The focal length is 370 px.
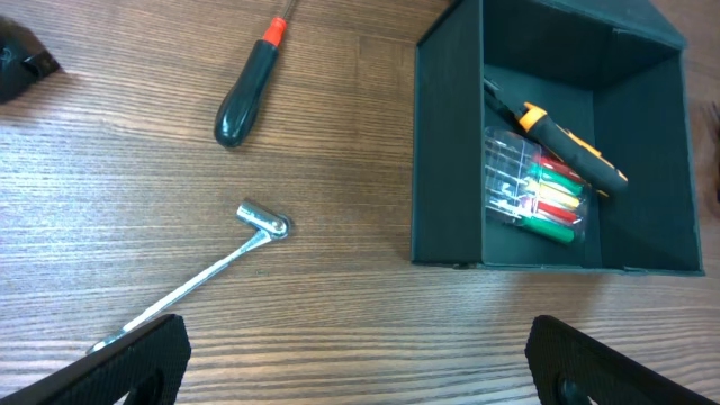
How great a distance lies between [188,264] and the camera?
8.78 inches

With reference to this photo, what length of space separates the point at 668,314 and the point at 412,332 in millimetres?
283

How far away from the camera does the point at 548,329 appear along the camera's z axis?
87 mm

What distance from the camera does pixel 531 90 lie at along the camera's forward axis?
333 millimetres

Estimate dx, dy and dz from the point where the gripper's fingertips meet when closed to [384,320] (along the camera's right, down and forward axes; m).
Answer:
(0.017, 0.049, 0.165)

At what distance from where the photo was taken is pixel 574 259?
0.326 metres

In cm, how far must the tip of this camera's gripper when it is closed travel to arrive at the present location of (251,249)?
14.9

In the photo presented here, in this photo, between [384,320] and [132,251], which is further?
[384,320]

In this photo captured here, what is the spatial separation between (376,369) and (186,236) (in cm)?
15.5

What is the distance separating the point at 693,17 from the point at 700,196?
0.221 metres

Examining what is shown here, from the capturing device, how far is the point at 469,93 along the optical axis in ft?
0.743

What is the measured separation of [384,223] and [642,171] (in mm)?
230

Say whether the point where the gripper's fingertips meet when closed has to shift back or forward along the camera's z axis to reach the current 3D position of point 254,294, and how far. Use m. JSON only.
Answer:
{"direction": "forward", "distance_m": 0.139}

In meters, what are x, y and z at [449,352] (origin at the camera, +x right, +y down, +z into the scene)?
(0.066, 0.112, 0.274)

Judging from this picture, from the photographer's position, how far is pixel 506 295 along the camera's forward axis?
29.8cm

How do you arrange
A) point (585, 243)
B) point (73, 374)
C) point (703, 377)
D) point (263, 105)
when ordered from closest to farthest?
point (73, 374) → point (263, 105) → point (585, 243) → point (703, 377)

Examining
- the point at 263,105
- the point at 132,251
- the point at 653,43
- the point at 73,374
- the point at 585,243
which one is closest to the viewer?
the point at 73,374

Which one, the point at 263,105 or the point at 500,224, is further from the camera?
the point at 500,224

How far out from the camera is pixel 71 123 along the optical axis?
0.213m

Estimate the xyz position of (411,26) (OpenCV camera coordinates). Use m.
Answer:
(0.041, -0.147, 0.301)

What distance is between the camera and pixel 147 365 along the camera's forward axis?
3.07 inches

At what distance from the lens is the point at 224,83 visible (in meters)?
0.245

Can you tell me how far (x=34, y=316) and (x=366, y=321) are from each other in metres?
0.191

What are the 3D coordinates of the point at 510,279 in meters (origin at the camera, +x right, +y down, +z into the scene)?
(0.123, 0.063, 0.300)

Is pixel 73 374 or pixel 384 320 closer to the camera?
pixel 73 374

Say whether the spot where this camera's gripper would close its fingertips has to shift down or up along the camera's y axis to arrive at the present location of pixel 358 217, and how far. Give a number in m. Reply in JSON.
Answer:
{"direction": "up", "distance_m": 0.024}

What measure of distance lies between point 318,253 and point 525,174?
17.9 cm
